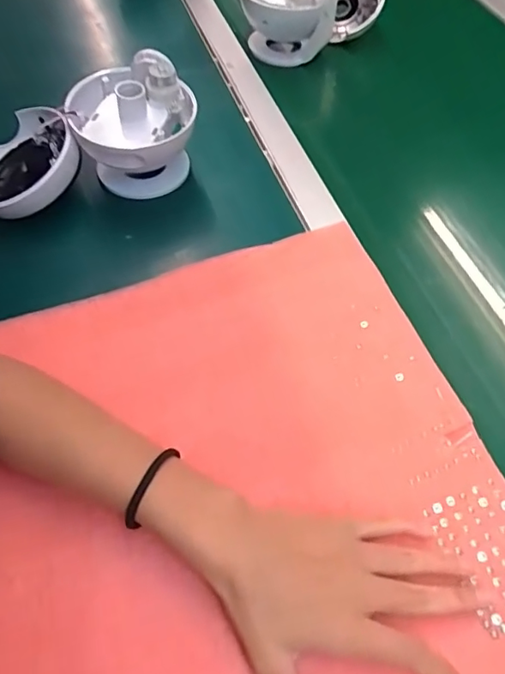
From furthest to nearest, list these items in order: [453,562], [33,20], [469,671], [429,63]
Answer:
[429,63]
[33,20]
[453,562]
[469,671]

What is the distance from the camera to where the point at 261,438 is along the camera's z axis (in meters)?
0.384

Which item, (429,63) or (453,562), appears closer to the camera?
(453,562)

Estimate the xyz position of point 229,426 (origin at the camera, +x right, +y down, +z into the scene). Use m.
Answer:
(-0.016, 0.063, 0.388)

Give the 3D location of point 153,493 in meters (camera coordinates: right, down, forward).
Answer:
(-0.057, 0.090, 0.318)

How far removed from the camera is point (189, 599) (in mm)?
321

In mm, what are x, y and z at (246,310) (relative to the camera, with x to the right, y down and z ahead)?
(-5, -22, 439)

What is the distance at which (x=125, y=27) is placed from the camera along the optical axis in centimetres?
71.6

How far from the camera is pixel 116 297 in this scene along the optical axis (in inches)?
17.43

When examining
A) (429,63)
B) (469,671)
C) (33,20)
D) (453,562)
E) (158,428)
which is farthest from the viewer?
(429,63)

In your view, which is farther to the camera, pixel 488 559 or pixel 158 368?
pixel 158 368

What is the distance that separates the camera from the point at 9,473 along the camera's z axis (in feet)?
1.127

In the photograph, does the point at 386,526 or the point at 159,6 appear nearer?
the point at 386,526

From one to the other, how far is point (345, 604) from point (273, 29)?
620mm

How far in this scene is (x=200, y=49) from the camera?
0.691 meters

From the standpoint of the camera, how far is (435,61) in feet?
3.261

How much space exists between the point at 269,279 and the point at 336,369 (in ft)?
0.325

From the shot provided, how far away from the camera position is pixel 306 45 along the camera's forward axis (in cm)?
66.8

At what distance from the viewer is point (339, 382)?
0.405 meters

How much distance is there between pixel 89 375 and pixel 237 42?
52.9cm

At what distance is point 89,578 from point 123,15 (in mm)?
716

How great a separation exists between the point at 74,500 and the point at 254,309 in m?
0.194

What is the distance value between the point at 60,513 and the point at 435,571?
231 millimetres
